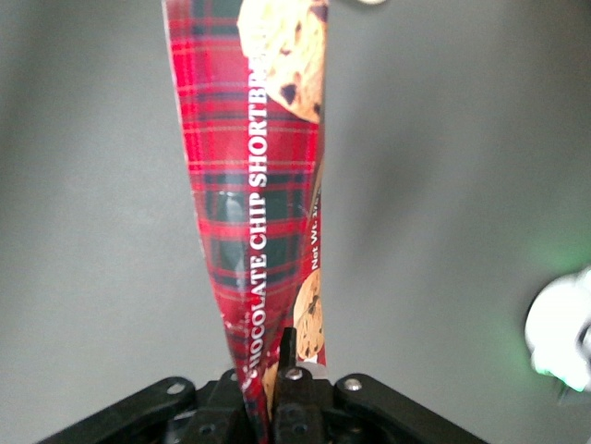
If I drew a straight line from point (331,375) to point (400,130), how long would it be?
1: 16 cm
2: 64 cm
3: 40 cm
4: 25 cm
3
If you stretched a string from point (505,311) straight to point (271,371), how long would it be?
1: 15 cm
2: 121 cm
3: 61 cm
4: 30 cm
3
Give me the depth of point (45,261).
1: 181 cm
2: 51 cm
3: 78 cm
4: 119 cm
2
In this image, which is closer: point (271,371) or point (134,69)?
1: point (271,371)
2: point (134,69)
1
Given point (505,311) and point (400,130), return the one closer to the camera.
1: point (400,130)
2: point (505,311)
1
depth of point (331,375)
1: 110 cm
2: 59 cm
2
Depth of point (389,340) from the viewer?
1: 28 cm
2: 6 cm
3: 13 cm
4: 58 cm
4
